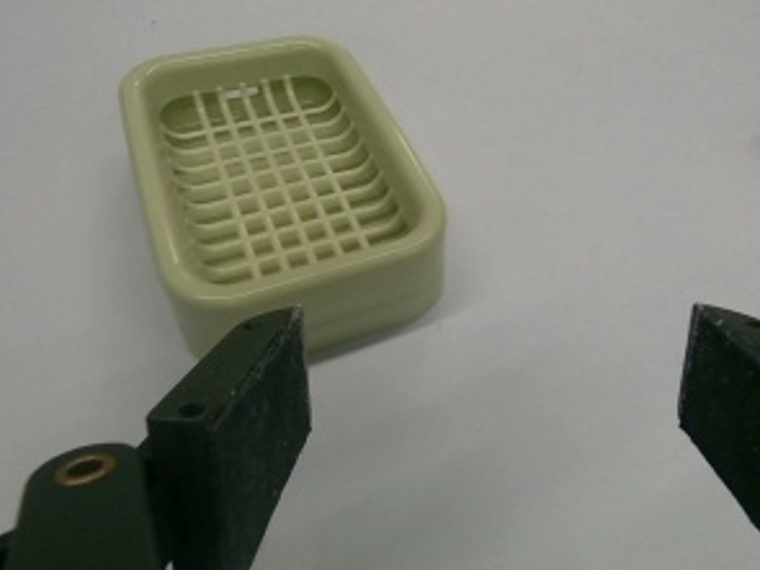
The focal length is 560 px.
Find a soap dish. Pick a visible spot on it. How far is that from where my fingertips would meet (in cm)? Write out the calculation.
Where the fingertips would meet: at (485, 347), depth ≈ 11.4 cm
Soap dish: at (294, 210), depth ≈ 18.5 cm
Ahead = object depth - fingertip depth = 18.5 - 11.4 = 7.1 cm
Right of the fingertips ≈ -5.7 cm
Down from the fingertips ≈ -4.1 cm
Straight-line distance = √(ahead² + right² + down²) = √(7.1² + (-5.7)² + (-4.1)²) = 10.0 cm
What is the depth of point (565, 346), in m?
0.18
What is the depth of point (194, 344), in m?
0.16
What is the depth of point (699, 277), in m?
0.21
